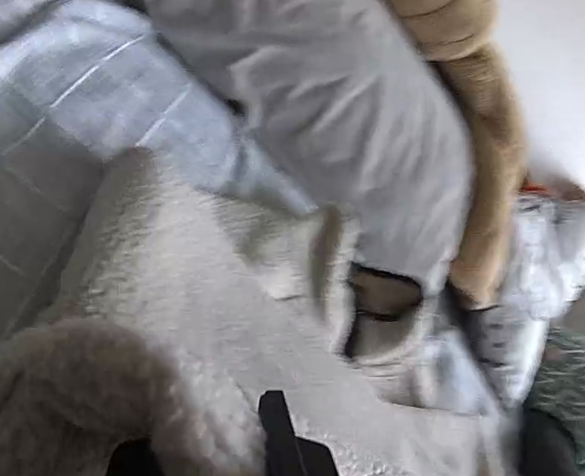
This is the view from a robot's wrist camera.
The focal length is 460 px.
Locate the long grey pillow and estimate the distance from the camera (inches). (260, 14), 16 in
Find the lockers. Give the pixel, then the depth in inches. I don't see the lockers anywhere in the frame.
